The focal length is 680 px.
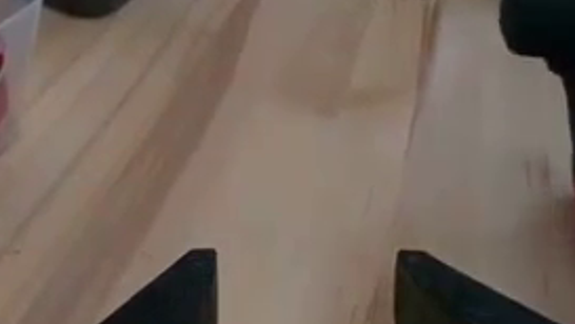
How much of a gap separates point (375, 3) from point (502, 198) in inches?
8.03

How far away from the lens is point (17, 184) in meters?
0.315

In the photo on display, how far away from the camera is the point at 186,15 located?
0.454m

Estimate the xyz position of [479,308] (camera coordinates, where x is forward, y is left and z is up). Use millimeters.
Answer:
(84, -23, -18)

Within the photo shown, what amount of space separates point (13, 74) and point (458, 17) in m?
0.366

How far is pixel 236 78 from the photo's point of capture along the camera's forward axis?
41.8 centimetres

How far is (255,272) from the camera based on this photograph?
31.6 cm

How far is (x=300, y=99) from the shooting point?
41.9 centimetres

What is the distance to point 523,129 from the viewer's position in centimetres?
46.3

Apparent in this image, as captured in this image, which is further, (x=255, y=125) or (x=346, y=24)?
(x=346, y=24)

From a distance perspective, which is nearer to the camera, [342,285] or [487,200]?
[342,285]

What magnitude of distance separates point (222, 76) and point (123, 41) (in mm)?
65

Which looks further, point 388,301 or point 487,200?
point 487,200

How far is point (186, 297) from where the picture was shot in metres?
0.086

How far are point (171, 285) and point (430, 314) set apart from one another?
0.112ft

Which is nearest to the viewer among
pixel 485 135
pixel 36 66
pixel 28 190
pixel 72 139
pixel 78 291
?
pixel 78 291

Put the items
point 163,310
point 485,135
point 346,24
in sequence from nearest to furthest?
point 163,310
point 485,135
point 346,24

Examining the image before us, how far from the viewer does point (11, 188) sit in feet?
1.022

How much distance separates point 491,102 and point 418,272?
1.318 ft

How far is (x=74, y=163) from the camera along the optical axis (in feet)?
1.097

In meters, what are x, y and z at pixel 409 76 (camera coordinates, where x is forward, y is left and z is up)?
(0.471, -0.083, 0.058)

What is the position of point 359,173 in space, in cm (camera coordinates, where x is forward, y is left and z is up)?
(38.5, -3.9, -0.6)

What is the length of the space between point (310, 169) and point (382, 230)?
0.052m
